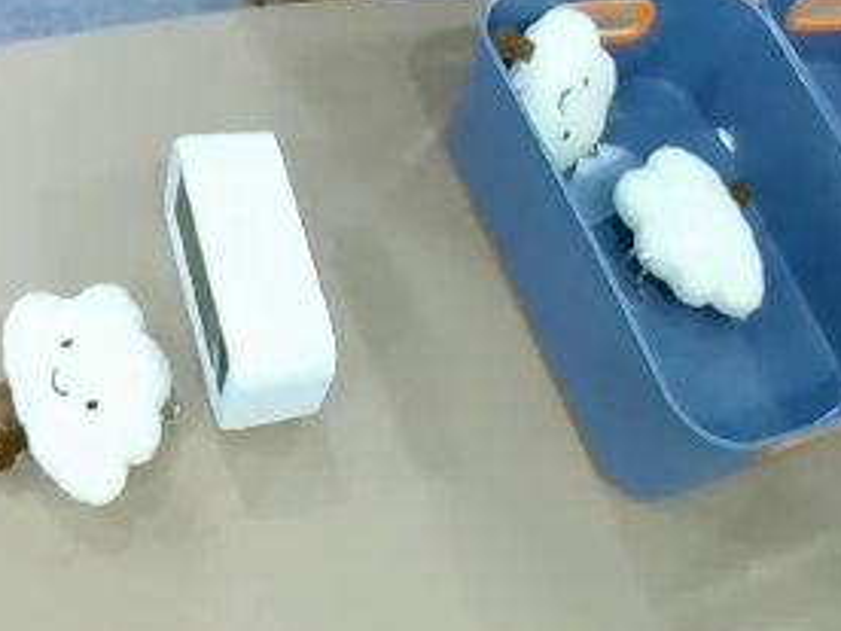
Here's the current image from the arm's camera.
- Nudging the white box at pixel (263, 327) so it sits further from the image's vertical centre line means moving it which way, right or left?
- left
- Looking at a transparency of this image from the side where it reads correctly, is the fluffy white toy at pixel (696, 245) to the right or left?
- right
